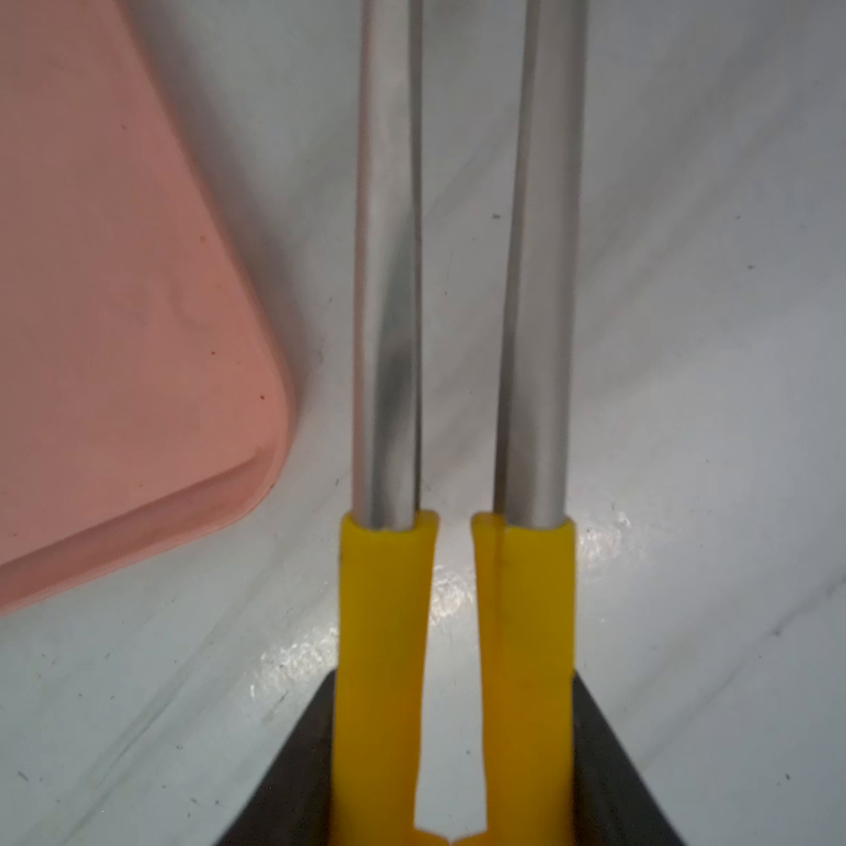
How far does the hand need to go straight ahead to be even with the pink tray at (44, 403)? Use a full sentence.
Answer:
The axial distance from the jaws to the pink tray at (44, 403) is 0.059 meters.
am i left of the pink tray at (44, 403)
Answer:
No
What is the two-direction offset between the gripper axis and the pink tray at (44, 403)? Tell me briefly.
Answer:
It's 0.117 meters left and 0.033 meters up.
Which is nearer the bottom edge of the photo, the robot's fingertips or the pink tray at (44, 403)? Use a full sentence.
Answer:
The robot's fingertips are closer to the bottom edge than the pink tray at (44, 403).
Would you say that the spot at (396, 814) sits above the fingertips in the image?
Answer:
No.
